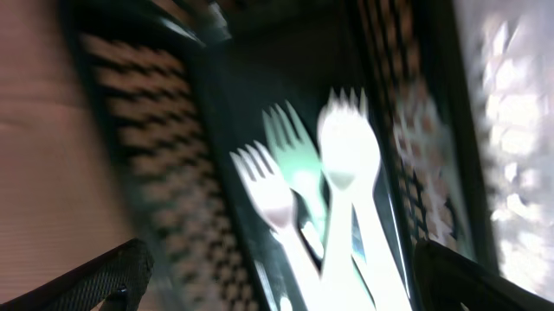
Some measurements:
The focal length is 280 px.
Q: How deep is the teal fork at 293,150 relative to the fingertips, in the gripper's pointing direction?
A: 0.095 m
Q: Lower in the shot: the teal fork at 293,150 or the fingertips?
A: the fingertips
